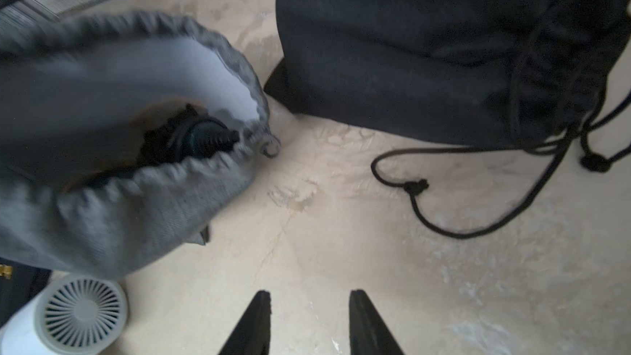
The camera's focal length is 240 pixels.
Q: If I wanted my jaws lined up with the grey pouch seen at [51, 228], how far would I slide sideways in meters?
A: Close to 0.110 m to the left.
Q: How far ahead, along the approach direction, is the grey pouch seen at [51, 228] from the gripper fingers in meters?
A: 0.018 m from the fingertips.
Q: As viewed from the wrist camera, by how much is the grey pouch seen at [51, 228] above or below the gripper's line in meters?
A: Approximately 0.021 m up.
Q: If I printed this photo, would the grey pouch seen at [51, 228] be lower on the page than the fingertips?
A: No.
